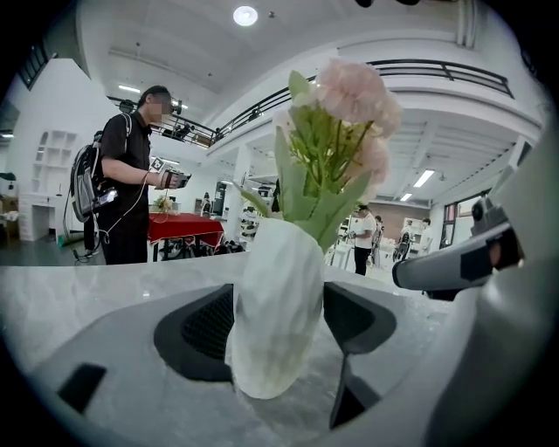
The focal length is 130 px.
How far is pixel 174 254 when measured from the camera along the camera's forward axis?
1.70m

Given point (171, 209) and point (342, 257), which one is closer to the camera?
point (171, 209)

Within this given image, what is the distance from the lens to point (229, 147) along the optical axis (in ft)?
10.09

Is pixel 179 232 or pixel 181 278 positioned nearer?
pixel 181 278

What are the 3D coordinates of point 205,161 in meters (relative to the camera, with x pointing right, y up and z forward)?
(-2.623, 2.047, 4.096)

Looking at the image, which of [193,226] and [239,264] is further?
[193,226]

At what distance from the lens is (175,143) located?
3.17 meters

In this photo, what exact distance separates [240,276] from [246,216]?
2348mm

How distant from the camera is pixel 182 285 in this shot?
27.0 centimetres

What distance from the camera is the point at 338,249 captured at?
216.9cm

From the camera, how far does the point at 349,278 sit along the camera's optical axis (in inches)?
18.04

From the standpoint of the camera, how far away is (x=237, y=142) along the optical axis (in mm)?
2859

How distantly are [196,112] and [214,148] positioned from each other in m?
4.34

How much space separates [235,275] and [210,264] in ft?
0.36

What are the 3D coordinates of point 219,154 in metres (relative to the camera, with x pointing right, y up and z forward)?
(-1.754, 1.917, 3.423)

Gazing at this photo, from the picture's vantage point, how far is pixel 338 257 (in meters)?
2.13

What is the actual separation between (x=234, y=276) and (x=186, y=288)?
0.14 meters

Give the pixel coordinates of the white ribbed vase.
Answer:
[272, 306]
